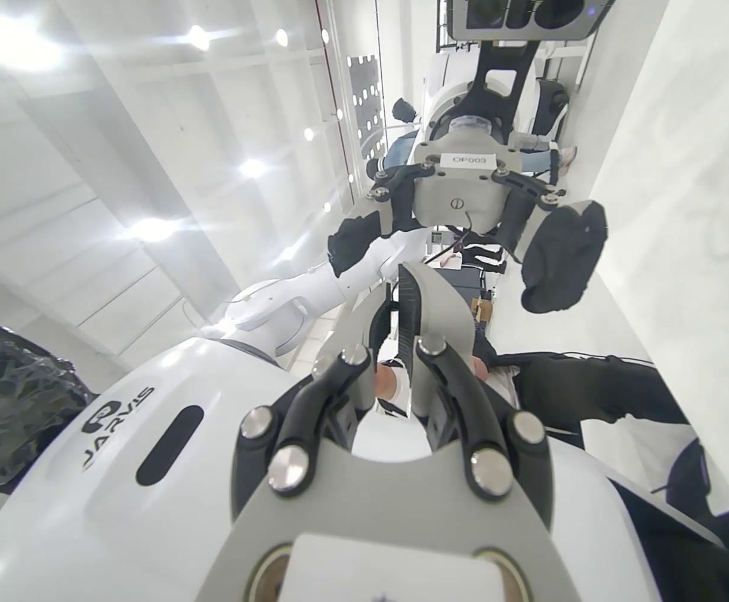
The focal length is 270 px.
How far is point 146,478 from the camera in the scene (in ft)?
0.929

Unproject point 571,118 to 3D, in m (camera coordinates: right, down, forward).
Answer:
(1.736, -1.526, 1.927)

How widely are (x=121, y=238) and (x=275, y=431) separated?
4.470 m

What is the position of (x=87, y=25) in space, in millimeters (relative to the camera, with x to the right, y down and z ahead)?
(-2685, -2696, 2650)

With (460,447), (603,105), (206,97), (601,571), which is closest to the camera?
(460,447)

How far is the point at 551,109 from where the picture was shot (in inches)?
81.21

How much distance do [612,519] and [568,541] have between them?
51mm

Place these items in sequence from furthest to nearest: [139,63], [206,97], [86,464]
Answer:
1. [206,97]
2. [139,63]
3. [86,464]

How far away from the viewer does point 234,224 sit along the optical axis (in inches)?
176.95

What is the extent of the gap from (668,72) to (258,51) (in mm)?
5719

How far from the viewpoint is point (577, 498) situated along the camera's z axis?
27.2 centimetres

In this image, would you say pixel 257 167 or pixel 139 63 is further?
pixel 257 167

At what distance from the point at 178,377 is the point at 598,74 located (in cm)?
279.0

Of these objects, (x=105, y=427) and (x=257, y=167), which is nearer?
(x=105, y=427)

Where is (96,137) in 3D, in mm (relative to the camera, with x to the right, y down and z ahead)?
(-2836, -1764, 3039)

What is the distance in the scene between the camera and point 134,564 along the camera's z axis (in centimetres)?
25.7

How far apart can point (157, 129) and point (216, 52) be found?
1451mm

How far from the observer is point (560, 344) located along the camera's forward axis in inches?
69.95

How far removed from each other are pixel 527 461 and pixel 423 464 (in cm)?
2.4

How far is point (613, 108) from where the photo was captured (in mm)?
1376

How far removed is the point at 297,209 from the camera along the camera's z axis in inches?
212.27

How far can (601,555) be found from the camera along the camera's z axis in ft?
0.781

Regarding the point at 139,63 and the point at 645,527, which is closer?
the point at 645,527
